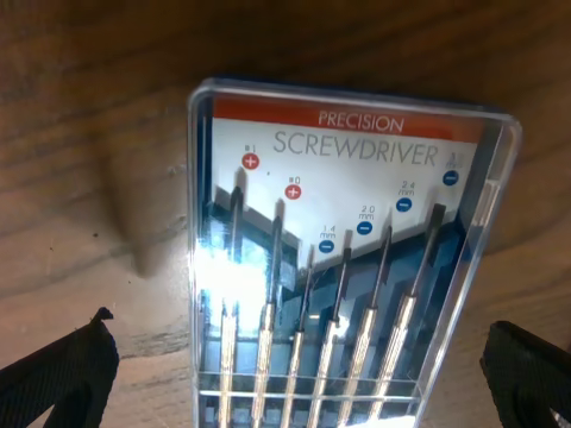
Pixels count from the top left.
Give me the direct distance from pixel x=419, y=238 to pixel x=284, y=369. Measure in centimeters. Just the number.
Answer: 5.8
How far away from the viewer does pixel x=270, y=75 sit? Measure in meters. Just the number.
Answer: 0.090
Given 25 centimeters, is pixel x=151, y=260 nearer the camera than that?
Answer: yes
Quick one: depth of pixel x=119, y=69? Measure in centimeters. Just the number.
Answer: 8.9
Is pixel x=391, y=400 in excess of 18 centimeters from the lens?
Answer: no
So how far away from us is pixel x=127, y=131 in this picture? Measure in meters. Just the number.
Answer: 0.095
